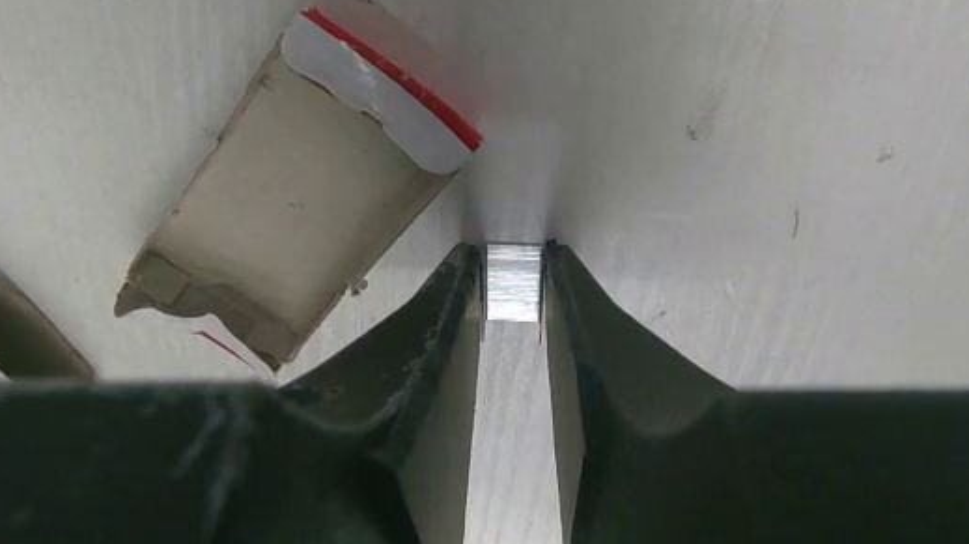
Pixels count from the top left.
### What's the length of the vector from the staples at (514, 286) to the open cardboard sleeve at (303, 189) in inches?
2 inches

